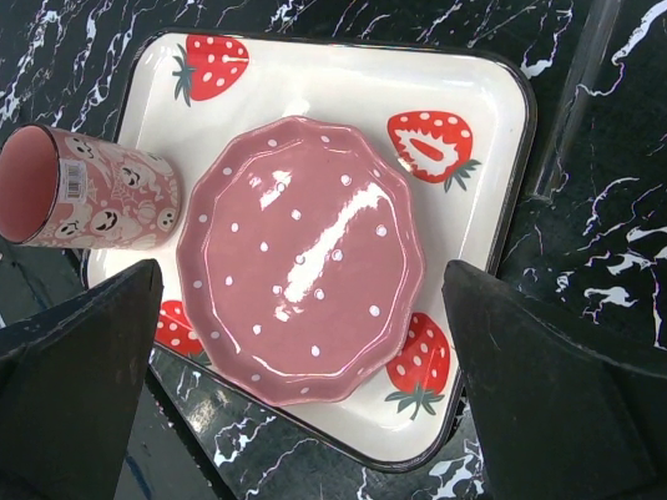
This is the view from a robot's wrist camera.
Input: To find the pink cup in a copy of this photo flipped top-to-bottom, should you look on the right or left?
Output: left
Input: If I rotate the picture 90 degrees clockwise, is the gripper below or above the pink cup?
Output: below
